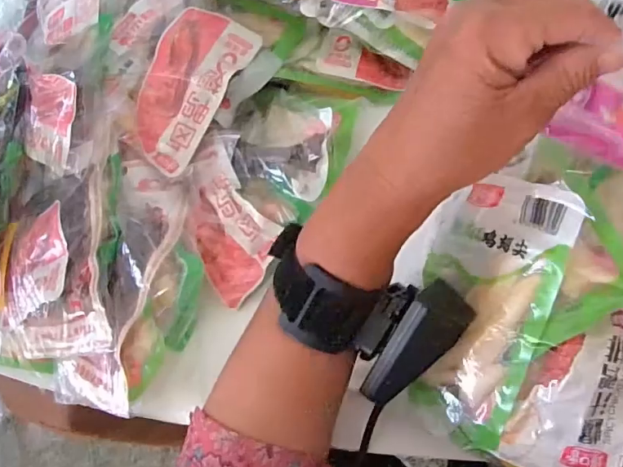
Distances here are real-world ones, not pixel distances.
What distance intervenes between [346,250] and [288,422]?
0.096 m

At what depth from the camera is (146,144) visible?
389 mm

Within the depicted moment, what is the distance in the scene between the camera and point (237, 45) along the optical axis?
0.391 meters

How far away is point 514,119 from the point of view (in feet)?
0.602

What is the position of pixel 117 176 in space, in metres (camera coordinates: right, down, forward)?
(-0.168, -0.049, 0.404)

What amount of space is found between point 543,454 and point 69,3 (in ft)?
1.679

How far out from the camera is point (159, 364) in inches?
13.76

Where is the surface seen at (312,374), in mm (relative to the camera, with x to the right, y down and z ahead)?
(-1, 69, 242)

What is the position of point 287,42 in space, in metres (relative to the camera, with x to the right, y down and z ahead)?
(-0.027, -0.162, 0.411)

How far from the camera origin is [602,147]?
0.224m

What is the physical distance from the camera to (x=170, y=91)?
0.382 meters

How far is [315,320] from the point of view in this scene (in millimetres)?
230

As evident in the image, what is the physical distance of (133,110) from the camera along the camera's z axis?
392 mm

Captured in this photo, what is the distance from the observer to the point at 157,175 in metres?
0.387

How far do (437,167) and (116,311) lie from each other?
25.6cm
